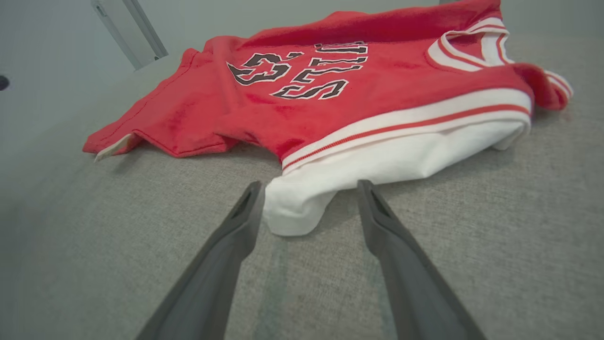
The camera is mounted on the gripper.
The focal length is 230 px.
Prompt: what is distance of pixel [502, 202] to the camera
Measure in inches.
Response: 4.5 in

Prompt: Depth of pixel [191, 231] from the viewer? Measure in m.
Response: 0.149 m

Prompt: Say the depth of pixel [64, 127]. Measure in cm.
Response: 33.1 cm

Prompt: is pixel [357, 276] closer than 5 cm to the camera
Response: no

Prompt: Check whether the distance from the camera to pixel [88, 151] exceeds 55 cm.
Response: no

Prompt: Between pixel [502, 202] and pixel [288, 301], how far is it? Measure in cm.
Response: 11.7 cm

